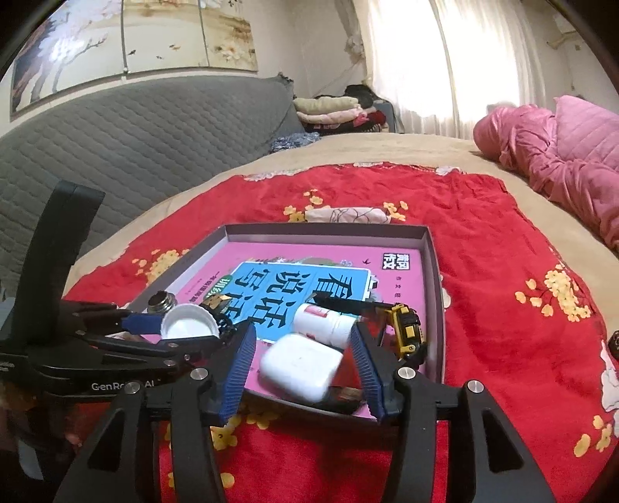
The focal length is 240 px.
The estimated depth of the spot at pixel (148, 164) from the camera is 696 millimeters.
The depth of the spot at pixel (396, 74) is 1827 millimeters.
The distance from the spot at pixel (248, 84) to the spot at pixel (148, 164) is 912 millimeters.
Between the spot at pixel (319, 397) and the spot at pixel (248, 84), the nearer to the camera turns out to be the spot at pixel (319, 397).
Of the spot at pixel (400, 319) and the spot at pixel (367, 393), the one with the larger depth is the spot at pixel (400, 319).
